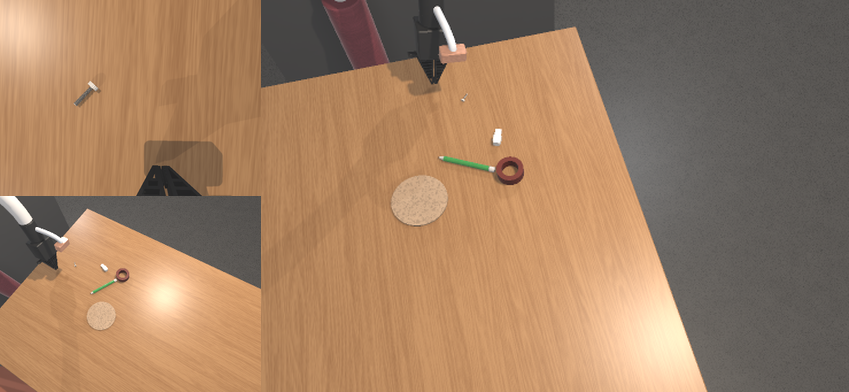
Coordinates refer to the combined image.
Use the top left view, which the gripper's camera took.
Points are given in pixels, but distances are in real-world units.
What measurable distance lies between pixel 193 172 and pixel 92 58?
112 mm

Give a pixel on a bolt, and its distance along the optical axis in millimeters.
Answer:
(86,93), 115 millimeters

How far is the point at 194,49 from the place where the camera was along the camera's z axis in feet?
0.44

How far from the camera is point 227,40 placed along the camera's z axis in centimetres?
13.9

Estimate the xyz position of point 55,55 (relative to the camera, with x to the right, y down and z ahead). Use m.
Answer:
(-0.048, -0.027, 0.116)

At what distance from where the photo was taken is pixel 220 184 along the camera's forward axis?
5.61 inches

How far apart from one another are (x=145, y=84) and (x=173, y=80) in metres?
0.02

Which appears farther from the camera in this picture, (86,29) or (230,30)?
(230,30)

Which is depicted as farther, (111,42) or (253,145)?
(253,145)

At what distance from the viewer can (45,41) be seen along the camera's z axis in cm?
11.4

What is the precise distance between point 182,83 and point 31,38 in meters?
0.11

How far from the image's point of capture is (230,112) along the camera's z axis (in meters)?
0.14

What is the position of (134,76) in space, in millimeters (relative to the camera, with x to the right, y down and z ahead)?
(3, -15, 126)

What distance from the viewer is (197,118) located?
0.14 m

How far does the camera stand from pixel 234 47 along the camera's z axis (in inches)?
5.54

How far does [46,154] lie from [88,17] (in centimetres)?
9.3

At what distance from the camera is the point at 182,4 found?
0.13m
